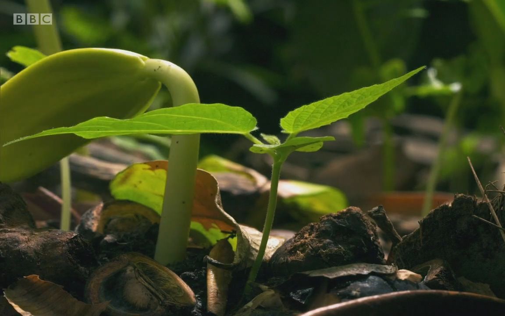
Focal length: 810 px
Give the depth of the brown nut husk at (117, 218) relative to the camera. -> 33.5 cm
What's the span of the dark soil clump at (330, 244) along its longest direction? -> 3.7 cm
Jaw opening for the pale green stem at (176, 166)? -> 1.0 cm
Please estimate the real-world length of the brown nut husk at (117, 218), taking its longest visible dimension. -> 3.4 cm
Can you tell how far the dark soil clump at (330, 244) is from the camera? -> 27.0 cm
Could you tell me how long the green leaf at (165, 123) is in the real world? -> 7.4 cm
